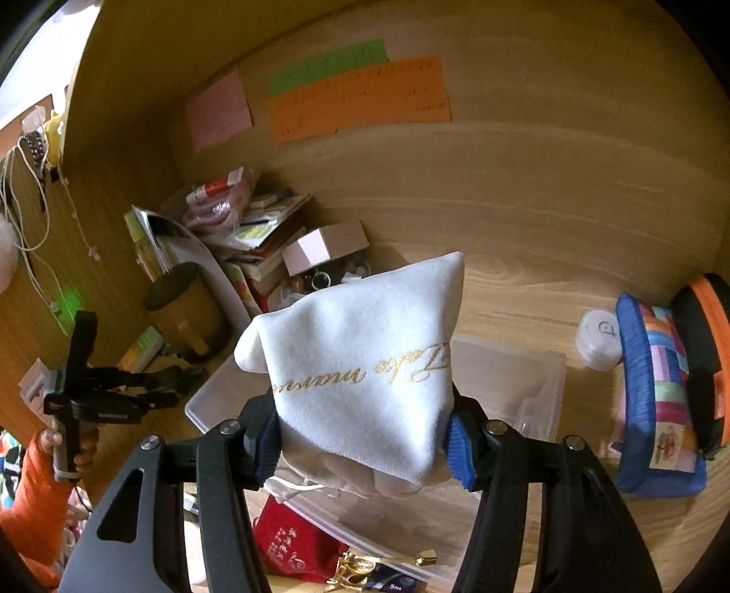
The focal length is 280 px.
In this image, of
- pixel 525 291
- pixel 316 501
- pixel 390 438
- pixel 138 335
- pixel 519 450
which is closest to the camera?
pixel 519 450

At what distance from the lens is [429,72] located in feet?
0.569

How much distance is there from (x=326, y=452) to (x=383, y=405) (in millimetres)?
25

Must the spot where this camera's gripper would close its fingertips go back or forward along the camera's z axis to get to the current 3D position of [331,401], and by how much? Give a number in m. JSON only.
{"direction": "back", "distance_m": 0.041}

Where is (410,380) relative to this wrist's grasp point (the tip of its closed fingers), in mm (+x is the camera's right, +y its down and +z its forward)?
(15, -11, -41)

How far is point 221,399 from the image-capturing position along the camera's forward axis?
0.219 meters

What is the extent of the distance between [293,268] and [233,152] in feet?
0.671

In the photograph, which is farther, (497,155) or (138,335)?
(138,335)

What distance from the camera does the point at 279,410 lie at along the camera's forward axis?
0.086 meters

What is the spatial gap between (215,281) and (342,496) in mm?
277

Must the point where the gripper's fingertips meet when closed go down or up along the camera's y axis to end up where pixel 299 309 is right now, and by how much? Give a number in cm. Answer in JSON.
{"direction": "up", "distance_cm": 3.4}

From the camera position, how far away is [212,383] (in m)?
0.213

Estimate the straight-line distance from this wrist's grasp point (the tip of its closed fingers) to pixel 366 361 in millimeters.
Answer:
41

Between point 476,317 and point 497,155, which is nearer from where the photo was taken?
point 497,155

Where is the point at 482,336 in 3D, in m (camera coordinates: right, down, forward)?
(0.132, 0.037, 0.284)

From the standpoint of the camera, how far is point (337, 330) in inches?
3.79

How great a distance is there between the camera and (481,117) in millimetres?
183

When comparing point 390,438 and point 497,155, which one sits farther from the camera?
point 497,155

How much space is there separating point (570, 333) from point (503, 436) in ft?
0.870

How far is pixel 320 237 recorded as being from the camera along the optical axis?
0.269m

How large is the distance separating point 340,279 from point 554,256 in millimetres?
229

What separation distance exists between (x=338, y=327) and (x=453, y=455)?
5.8 cm

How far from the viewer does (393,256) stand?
0.327 m

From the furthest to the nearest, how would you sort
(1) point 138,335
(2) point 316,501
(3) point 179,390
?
1. (1) point 138,335
2. (3) point 179,390
3. (2) point 316,501

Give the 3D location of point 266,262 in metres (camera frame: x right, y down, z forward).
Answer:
(-0.106, -0.046, 0.302)

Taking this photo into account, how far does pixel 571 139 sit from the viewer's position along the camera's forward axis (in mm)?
152

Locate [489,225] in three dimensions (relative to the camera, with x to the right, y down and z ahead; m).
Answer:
(0.126, -0.076, 0.246)
